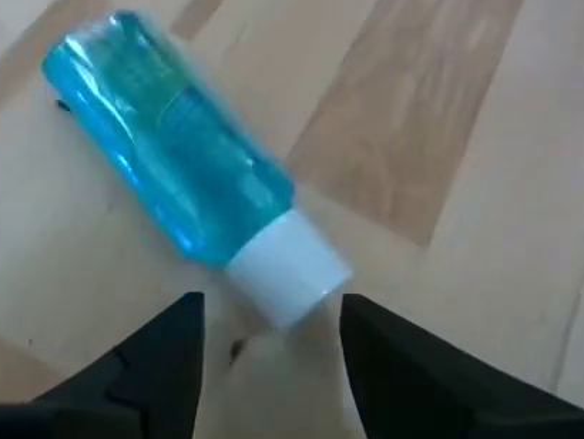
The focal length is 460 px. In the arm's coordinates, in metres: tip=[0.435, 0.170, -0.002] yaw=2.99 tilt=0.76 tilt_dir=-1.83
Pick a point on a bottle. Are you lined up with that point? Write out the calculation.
Bottle: pixel (215, 190)
Spot straight below the gripper: (273, 310)
Gap right in the picture ≈ -0.016 m
Gap up in the picture ≈ 0.024 m
Picture right, in the arm's axes = (cos(yaw), sin(yaw)) = (cos(2.99), sin(2.99)) = (-0.989, 0.151)
Picture up, in the arm's axes = (-sin(yaw), cos(yaw)) = (-0.151, -0.989)
Move = gap right × picture right + gap up × picture up = -0.016 × (-0.989, 0.151) + 0.024 × (-0.151, -0.989) = (0.012, -0.026) m
Goal = tip + move = (0.435, 0.170) + (0.012, -0.026) = (0.447, 0.144) m
Length of the move = √(0.012² + (-0.026)²) = 0.029 m
Lined up (within 0.02 m)? 0.029 ≥ 0.02, so no
